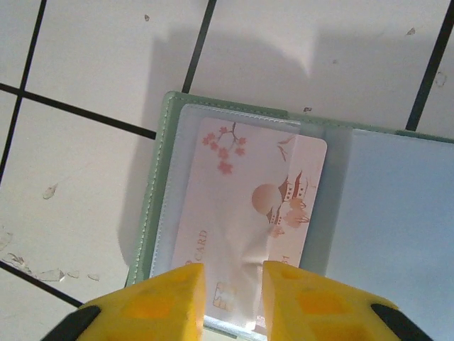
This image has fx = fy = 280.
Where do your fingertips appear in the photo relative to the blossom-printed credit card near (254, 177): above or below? In the photo, the fingertips are below the blossom-printed credit card near (254, 177).
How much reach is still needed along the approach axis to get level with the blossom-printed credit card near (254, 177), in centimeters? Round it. The approach-axis offset between the TCP and the blossom-printed credit card near (254, 177) is 5cm.
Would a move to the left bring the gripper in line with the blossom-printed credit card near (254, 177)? no
